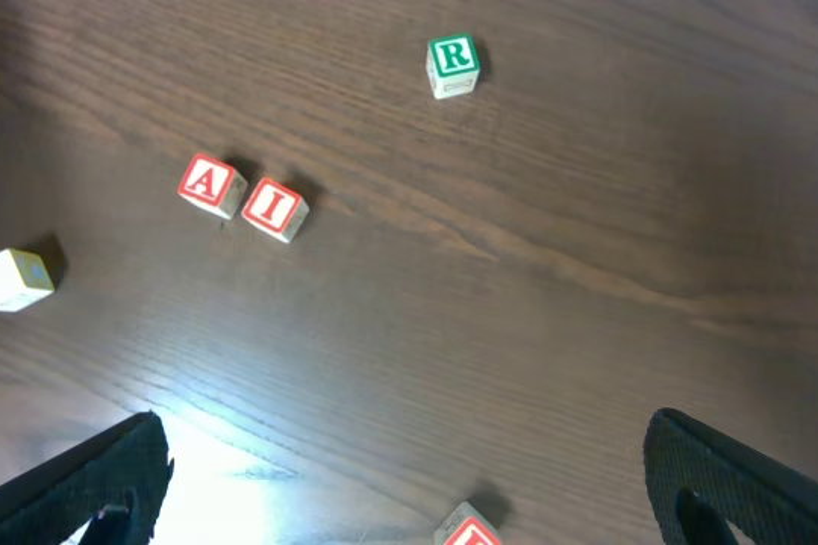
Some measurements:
<question>In the real world, how wide is the cube, in metres? No need to be exact.</question>
<answer>0.04</answer>
<question>Camera distance of the cube, in metres? No need to be exact.</question>
<answer>0.32</answer>
